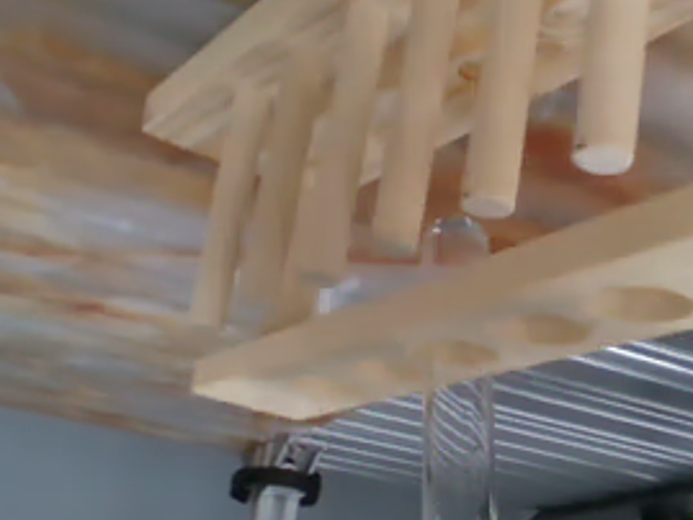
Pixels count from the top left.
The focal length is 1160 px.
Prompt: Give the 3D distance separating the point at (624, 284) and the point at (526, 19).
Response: 5 centimetres.

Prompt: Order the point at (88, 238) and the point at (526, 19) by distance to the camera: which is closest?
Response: The point at (526, 19).

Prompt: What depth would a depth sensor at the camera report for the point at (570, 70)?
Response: 28 centimetres.

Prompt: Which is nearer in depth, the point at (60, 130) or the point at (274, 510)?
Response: The point at (60, 130).

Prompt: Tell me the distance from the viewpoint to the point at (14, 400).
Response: 81 centimetres.

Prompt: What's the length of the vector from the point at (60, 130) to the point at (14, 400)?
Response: 47 centimetres.

